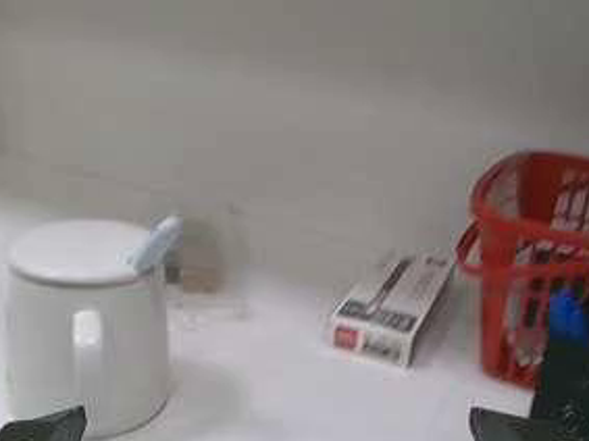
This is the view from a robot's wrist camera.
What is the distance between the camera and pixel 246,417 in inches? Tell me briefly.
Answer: Pixel 246,417 sits about 18.2 inches away.
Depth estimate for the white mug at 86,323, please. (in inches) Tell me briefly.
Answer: 15.4 inches from the camera.
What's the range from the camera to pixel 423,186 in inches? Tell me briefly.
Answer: The camera is 26.8 inches from pixel 423,186.
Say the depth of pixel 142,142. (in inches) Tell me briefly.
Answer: 31.2 inches.
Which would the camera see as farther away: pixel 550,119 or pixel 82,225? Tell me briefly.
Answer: It's pixel 550,119.
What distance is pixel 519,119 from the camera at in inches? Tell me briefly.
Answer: I'd estimate 24.9 inches.
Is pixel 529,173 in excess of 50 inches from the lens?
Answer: No
